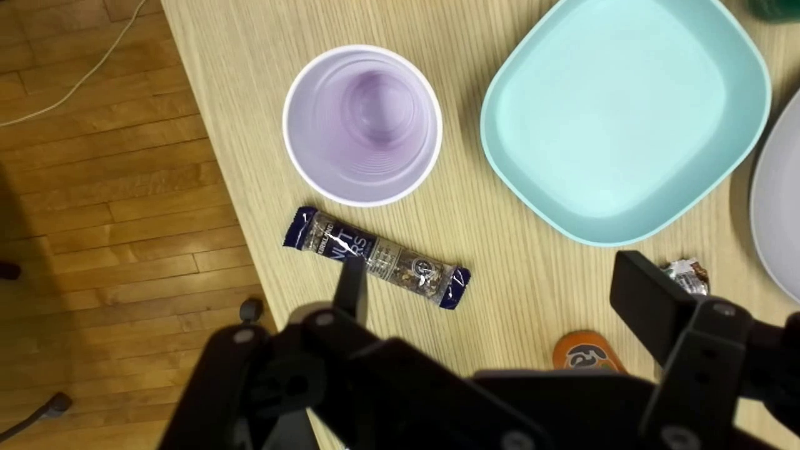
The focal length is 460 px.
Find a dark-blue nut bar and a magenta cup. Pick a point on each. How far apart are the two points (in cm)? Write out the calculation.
Dark-blue nut bar: at (406, 269), depth ≈ 40.4 cm
Magenta cup: at (362, 125), depth ≈ 38.3 cm
Offset in the image plane ≈ 12.8 cm
Depth offset = 40.4 − 38.3 = 2.1 cm
Total distance = √(offset in the image plane² + depth offset²) = √(12.8² + 2.1²) = 13.0 cm
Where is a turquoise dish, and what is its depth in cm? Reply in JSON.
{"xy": [612, 112], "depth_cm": 37.0}
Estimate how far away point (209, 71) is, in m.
0.378
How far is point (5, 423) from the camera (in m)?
1.502
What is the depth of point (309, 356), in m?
0.111
